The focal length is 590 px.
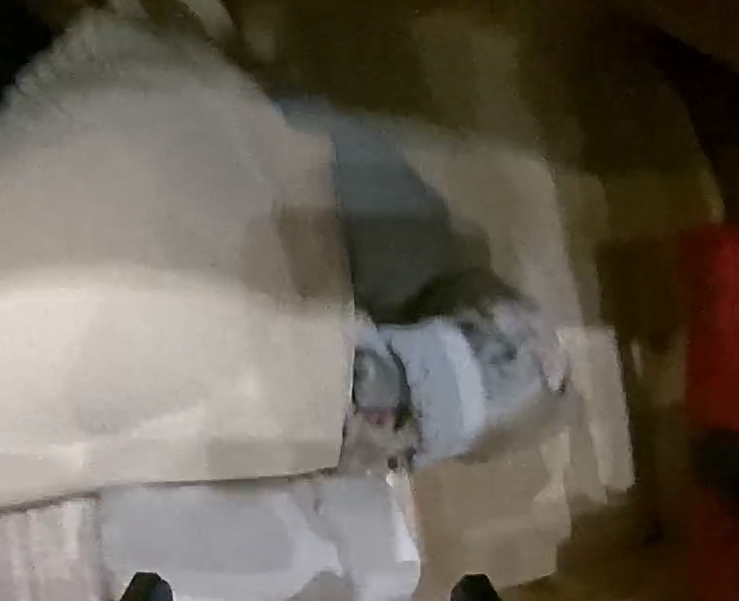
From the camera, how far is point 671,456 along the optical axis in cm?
26.1

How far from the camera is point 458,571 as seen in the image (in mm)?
217

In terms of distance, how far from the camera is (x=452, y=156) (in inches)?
10.76

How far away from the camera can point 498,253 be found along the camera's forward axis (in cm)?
26.7

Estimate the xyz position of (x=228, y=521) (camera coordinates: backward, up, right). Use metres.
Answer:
(-0.156, -0.062, -0.040)

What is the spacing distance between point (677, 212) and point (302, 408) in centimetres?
20.8

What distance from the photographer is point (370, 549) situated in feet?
0.533

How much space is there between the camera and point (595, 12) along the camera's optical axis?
282 millimetres

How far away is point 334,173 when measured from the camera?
188 millimetres

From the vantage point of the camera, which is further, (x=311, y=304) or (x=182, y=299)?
(x=311, y=304)

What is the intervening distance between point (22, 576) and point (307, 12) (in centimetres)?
27.1

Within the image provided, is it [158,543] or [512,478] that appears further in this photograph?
[512,478]

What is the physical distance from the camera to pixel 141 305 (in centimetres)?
14.2

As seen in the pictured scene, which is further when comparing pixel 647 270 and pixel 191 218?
pixel 647 270

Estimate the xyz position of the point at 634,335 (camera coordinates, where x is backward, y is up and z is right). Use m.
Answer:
(-0.287, -0.013, 0.139)

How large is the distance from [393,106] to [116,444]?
0.640ft

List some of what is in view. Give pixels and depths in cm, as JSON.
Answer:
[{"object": "folded beige cloth", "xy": [118, 300], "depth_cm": 13.9}]

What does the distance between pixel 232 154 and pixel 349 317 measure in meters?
0.062
